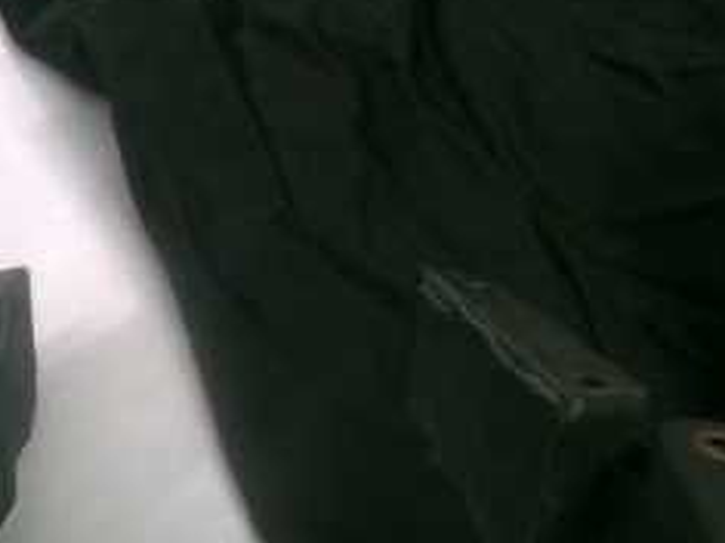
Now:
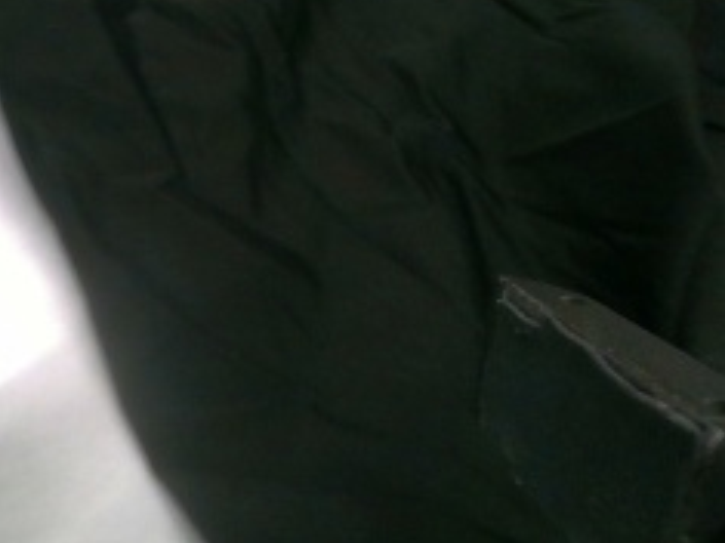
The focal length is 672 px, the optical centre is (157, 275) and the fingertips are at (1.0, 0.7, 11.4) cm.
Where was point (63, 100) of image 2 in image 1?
[177, 122]
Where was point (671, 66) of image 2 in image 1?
out of view
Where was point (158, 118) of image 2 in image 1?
[268, 144]
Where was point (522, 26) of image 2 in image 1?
[630, 81]
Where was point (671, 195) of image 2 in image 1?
out of view
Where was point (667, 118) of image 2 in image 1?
out of view
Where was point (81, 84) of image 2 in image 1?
[195, 106]
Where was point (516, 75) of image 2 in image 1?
[622, 133]
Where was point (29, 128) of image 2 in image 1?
[142, 150]
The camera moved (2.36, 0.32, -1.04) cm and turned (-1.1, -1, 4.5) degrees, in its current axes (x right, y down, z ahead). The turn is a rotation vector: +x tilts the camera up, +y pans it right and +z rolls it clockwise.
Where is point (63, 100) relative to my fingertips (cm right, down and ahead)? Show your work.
In image 1: (177, 122)
Lens distortion: small
With the camera's turn undone = (177, 122) rotated by (1.1, 1, -4.5) degrees = (176, 107)
Disparity in x = 176 - 63 = 113 px
Pixels from centre = 176 - 157 = 19 px
Depth = (focal length · move right - pixels from centre · move ahead) / disparity = (672 · 2.36 - 19 · (-1.04)) / 113 = (1585.92 - (-19.76)) / 113 = 1605.68 / 113 = 14.2 cm
Right of the camera = (x - centre x) · depth / focal length = (63 - 157) · 14.2 / 672 = -2.0 cm
Down from the camera = (y - centre y) · depth / focal length = (100 - 275) · 14.2 / 672 = -3.7 cm
Offset = (right, down, depth) - fingertips = (-2.0, -3.7, 14.2) - (1.0, 0.7, 11.4) = (-3.0, -4.4, 2.8) cm
Would the fingertips close on that exact spot? no
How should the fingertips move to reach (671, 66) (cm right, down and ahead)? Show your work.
In image 1: out of view, so can't triangulate
Depth ≈ 14.9 cm
Right of the camera = (x - centre x) · depth / focal length = (671 - 157) · 14.9 / 672 = 11.4 cm
Down from the camera = (y - centre y) · depth / focal length = (66 - 275) · 14.9 / 672 = -4.6 cm
Offset = (right, down, depth) - fingertips = (11.4, -4.6, 14.9) - (1.0, 0.7, 11.4) = (10.4, -5.3, 3.5) cm
Would the fingertips close on that exact spot? no
